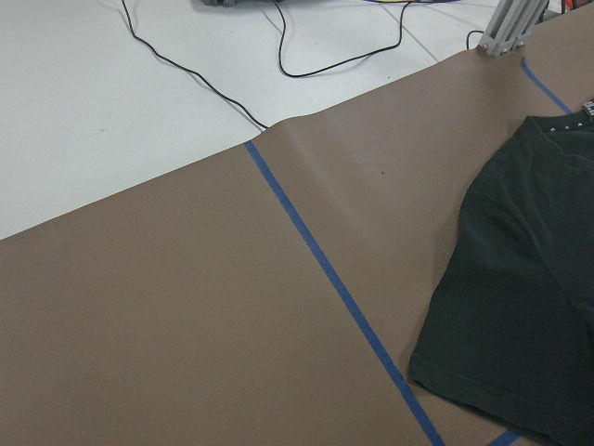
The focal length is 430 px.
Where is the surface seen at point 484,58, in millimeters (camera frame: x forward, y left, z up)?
(605, -262, 235)

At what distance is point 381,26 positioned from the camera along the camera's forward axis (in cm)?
79.5

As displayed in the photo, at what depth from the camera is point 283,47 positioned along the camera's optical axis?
0.757m

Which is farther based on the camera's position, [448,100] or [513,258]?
[448,100]

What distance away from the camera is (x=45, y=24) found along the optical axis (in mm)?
757

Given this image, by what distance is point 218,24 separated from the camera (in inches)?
30.67

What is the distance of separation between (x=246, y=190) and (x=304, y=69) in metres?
0.343

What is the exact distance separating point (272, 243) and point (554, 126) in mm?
394

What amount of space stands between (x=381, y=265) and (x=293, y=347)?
12.5 centimetres

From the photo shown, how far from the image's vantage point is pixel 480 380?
0.396 metres

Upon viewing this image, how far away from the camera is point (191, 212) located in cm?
47.0

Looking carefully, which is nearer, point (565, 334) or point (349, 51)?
point (565, 334)

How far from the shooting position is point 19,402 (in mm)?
372

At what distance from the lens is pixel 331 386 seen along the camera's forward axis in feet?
1.279

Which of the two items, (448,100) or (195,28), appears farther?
(195,28)

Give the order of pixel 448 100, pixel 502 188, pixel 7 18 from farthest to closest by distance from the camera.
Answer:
1. pixel 7 18
2. pixel 448 100
3. pixel 502 188

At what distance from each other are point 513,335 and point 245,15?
2.269ft

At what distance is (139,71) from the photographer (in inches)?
28.16

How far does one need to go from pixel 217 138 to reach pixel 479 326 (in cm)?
44.2

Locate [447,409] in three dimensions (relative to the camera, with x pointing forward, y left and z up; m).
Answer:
(0.385, -0.134, -0.164)

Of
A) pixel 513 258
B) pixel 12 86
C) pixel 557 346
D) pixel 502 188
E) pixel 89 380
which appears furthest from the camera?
pixel 12 86

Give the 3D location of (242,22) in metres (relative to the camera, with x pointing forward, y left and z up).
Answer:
(0.784, 0.099, 0.368)

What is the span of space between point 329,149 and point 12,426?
1.359ft
